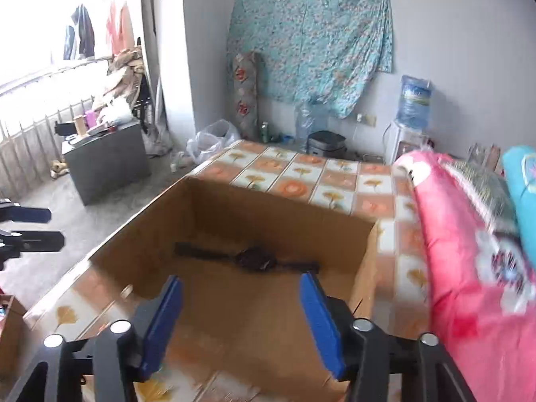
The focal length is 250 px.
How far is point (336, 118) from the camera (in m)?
1.80
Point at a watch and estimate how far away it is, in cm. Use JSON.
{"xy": [256, 259], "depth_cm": 38.6}
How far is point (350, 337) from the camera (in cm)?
7.9
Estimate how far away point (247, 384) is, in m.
0.24
